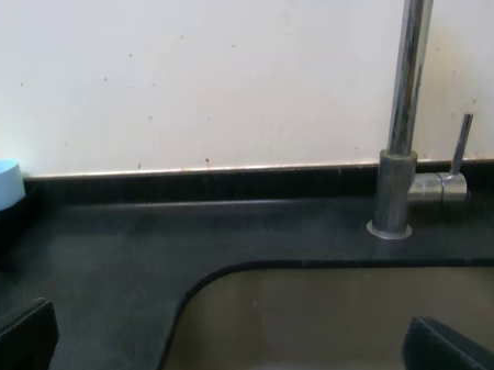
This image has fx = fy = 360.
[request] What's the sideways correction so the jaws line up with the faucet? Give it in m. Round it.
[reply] 0.17 m to the right
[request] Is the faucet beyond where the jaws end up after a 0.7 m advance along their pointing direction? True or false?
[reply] False
